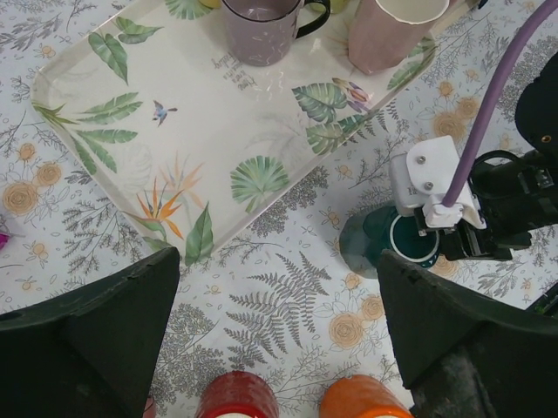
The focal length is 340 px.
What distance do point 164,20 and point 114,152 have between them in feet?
0.605

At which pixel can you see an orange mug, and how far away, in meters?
(366, 402), 0.318 meters

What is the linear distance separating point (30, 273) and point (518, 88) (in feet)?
2.159

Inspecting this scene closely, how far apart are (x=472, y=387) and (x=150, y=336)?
97 mm

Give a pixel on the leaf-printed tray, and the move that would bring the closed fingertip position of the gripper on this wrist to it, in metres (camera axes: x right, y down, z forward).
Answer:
[174,148], offset (-0.125, -0.096, 0.259)

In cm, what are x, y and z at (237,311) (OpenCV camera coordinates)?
(-4.9, 11.4, 39.0)

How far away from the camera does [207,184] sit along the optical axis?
405 millimetres

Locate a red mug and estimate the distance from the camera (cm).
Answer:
(237, 396), 31.6 cm

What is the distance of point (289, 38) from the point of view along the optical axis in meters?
0.401

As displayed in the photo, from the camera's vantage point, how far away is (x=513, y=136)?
0.448 metres

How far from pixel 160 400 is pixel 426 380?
0.360 metres

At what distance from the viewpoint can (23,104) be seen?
411 millimetres

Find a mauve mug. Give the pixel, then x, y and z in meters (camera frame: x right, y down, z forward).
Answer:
[261,35], at (-0.020, -0.190, 0.363)

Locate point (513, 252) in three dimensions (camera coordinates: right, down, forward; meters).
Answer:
(0.292, 0.050, 0.423)

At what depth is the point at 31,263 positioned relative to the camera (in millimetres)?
383

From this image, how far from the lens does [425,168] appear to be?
0.755ft

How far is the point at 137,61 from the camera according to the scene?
0.422 m

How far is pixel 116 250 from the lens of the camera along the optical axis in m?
0.392

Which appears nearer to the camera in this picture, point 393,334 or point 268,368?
point 393,334

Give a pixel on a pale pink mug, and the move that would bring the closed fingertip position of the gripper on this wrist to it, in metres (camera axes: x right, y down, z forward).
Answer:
[384,39], offset (0.113, -0.204, 0.212)

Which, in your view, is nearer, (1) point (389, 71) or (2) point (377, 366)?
(2) point (377, 366)

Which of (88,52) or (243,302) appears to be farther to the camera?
(88,52)
